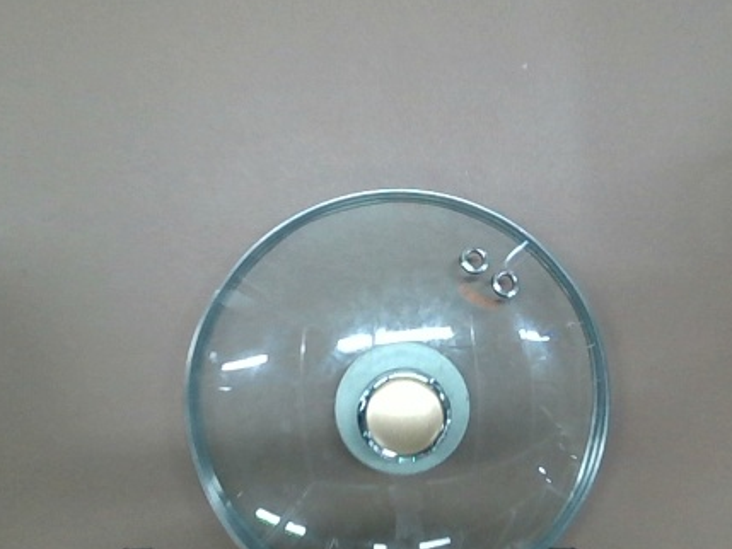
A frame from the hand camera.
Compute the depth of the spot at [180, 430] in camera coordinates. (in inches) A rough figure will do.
15 in.
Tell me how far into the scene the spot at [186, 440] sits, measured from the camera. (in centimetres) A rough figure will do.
37 cm.
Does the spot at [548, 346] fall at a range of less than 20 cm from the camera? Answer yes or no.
No.
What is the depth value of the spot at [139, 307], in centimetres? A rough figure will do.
38 cm.
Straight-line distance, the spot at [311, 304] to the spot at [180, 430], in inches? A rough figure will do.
4 in.
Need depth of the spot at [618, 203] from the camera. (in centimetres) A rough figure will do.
38 cm.
